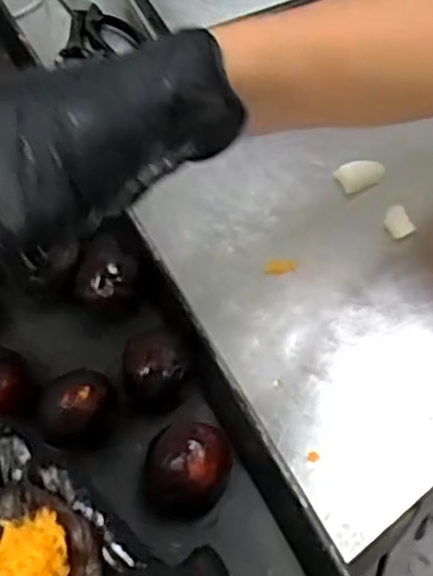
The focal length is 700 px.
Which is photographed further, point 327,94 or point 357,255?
point 357,255

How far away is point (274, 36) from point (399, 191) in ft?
0.76

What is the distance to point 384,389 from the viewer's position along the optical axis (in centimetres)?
56.9

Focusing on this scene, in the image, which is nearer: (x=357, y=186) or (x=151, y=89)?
(x=151, y=89)

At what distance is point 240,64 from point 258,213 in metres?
0.21

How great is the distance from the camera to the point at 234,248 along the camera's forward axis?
1.526 ft

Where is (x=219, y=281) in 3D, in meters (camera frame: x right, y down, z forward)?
(0.002, -0.005, 0.450)

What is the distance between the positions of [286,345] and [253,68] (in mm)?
192

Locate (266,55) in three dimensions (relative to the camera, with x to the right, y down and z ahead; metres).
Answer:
(0.019, -0.091, 0.267)

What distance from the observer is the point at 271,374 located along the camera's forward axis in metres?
0.41

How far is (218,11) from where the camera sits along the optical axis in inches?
20.83

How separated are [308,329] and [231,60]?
0.652 feet

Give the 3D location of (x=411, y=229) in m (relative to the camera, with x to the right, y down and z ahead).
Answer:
(0.125, -0.038, 0.440)

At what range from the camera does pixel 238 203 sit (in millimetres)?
481

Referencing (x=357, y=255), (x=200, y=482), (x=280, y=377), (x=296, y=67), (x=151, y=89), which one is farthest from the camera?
(x=357, y=255)

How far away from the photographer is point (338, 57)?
0.28m

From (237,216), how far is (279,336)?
0.315ft

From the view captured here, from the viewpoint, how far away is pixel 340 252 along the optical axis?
1.489 feet

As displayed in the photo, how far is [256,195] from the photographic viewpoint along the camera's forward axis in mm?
483

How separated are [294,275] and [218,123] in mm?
207

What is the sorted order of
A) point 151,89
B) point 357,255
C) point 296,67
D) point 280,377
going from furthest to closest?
point 357,255, point 280,377, point 296,67, point 151,89

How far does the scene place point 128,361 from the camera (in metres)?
0.40

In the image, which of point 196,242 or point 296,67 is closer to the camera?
point 296,67
